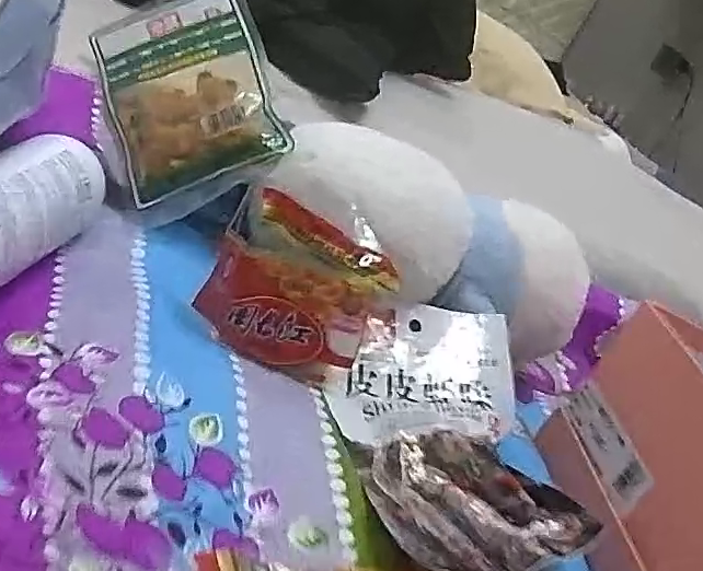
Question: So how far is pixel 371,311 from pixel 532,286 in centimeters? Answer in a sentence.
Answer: The real-world distance between pixel 371,311 and pixel 532,286 is approximately 12.6 cm.

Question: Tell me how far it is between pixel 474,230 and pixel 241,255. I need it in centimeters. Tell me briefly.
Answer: Straight-line distance, pixel 474,230 to pixel 241,255: 16.4 cm.

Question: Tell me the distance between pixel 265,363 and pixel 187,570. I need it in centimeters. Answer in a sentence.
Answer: As the crow flies, pixel 265,363 to pixel 187,570 is 15.0 cm.

